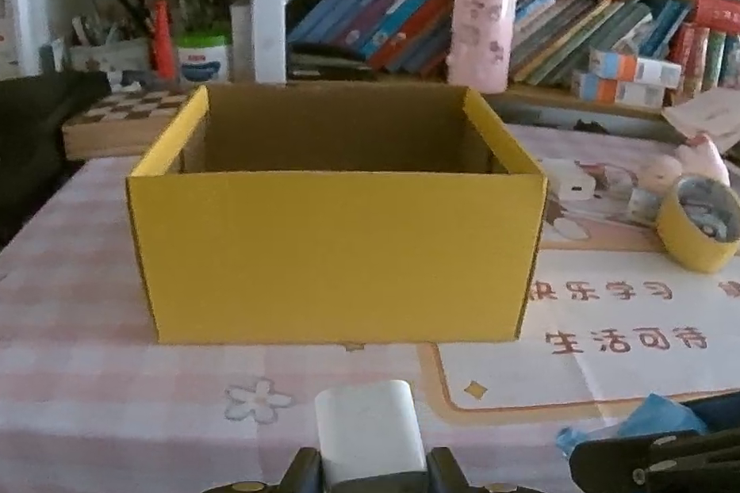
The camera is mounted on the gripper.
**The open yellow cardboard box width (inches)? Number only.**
9.4

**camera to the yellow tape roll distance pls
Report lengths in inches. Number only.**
18.9

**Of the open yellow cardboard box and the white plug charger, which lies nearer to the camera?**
white plug charger

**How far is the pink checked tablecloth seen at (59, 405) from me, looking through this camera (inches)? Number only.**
12.5

